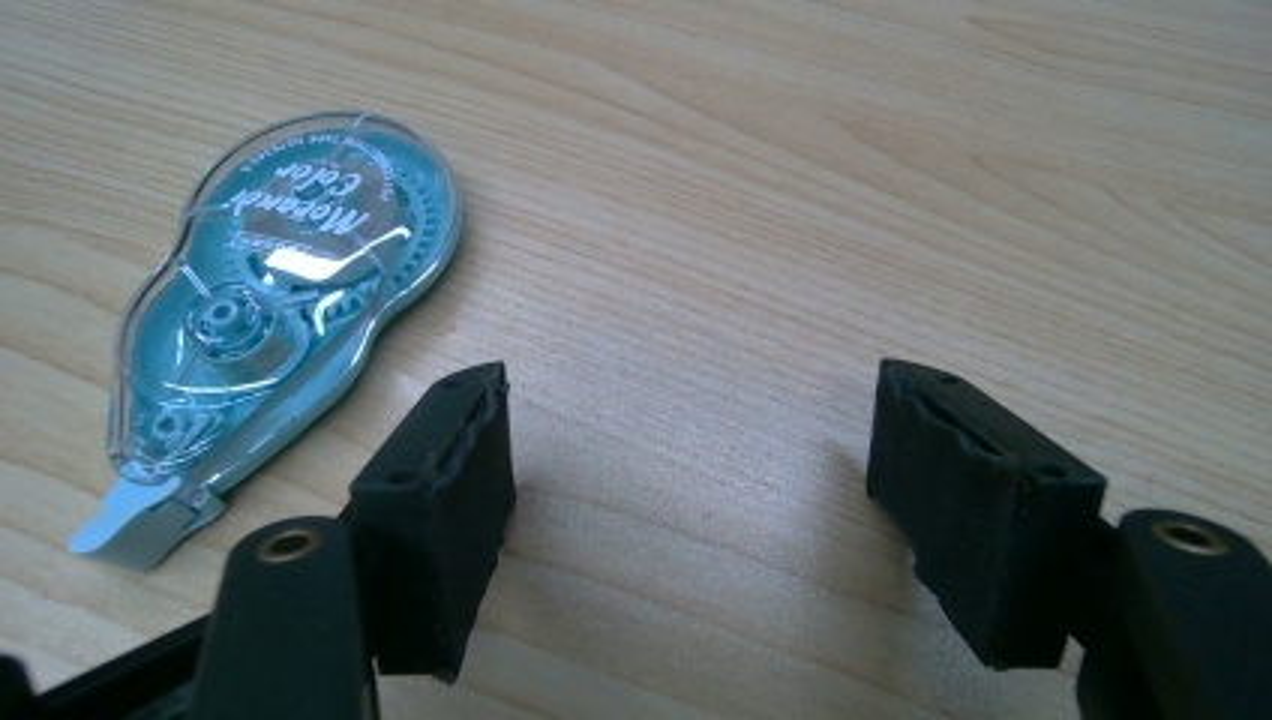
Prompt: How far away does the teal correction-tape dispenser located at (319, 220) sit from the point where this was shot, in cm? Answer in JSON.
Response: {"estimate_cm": 12.3}

